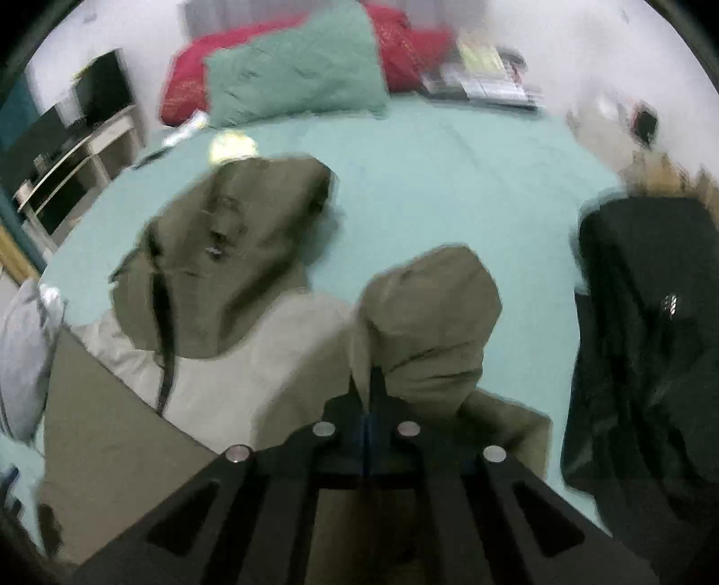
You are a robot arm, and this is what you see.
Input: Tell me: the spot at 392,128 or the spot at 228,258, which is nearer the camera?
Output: That would be the spot at 228,258.
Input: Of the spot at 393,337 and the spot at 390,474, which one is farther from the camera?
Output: the spot at 393,337
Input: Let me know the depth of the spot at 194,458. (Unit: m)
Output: Roughly 0.164 metres.
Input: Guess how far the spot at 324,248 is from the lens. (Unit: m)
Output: The spot at 324,248 sits about 0.290 metres away.
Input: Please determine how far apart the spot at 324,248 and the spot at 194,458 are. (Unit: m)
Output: Somewhere around 0.239 metres.
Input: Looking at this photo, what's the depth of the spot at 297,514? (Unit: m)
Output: The camera is 0.048 metres from the spot at 297,514.
